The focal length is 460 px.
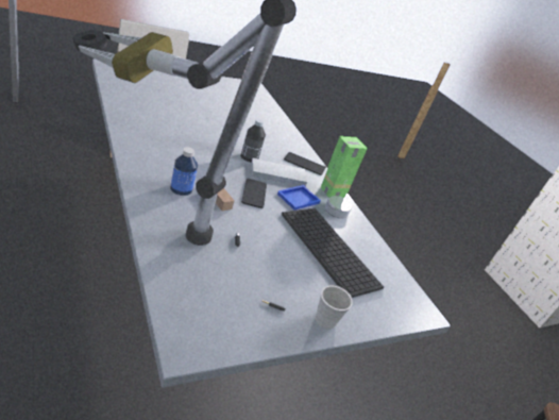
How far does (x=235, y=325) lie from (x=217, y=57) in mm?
572

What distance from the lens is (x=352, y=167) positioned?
1527mm

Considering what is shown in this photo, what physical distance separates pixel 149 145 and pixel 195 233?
19.18 inches

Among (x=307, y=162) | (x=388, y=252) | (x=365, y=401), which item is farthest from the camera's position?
(x=365, y=401)

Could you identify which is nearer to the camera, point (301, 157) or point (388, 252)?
point (388, 252)

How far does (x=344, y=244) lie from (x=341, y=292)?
280mm

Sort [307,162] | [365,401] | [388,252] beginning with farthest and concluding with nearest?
[365,401], [307,162], [388,252]

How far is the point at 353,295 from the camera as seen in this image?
1.194m

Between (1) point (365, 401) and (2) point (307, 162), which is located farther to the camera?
(1) point (365, 401)

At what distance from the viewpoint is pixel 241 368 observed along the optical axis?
0.957 metres

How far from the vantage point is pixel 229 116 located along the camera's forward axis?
3.309ft

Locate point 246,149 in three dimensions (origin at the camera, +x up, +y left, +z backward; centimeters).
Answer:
(20.9, 11.5, -160.2)

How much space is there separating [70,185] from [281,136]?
1482mm

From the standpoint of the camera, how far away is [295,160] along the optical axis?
67.62 inches

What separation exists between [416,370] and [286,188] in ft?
4.352

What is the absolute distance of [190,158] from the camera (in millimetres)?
1307

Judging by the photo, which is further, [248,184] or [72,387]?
[72,387]

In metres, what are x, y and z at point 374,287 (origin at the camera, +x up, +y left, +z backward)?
(-0.210, -0.257, -1.240)

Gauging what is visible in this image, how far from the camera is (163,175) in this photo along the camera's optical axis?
4.624 ft

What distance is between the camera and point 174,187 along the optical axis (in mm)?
1344

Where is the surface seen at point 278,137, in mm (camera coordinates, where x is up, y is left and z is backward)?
(289, 2, -1848)

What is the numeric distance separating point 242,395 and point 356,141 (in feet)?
3.775

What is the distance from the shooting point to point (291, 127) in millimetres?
1966
